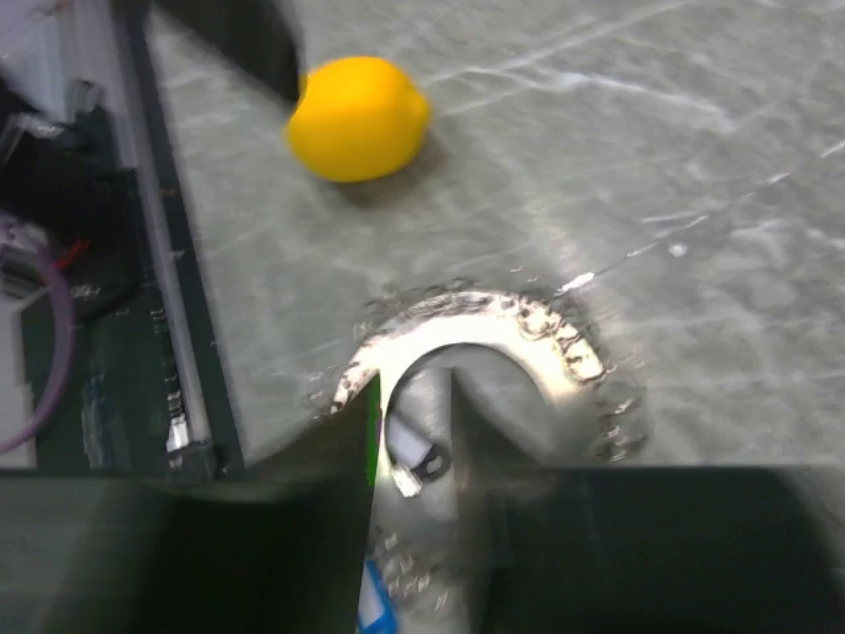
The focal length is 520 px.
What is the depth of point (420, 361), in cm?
27.5
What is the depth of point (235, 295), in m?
0.335
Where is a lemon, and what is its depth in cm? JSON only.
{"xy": [357, 126], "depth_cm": 27.5}
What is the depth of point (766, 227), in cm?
23.8
